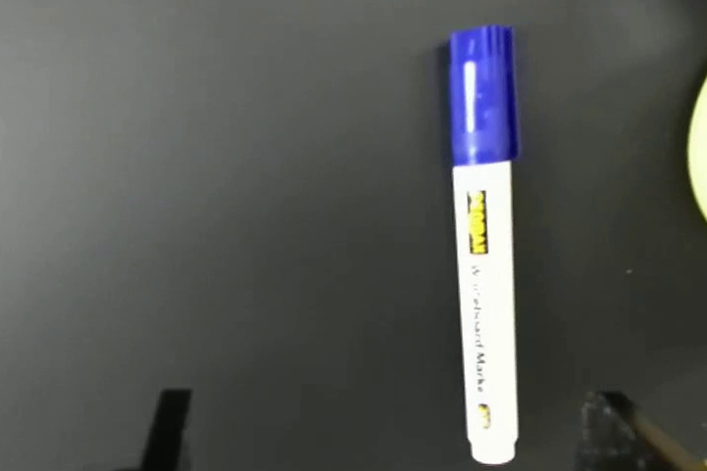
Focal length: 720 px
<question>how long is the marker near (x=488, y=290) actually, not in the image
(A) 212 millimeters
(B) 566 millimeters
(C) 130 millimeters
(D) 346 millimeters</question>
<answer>C</answer>
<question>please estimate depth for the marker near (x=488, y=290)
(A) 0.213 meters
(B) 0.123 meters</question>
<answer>A</answer>
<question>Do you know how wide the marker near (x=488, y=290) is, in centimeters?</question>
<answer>1.6 centimeters</answer>
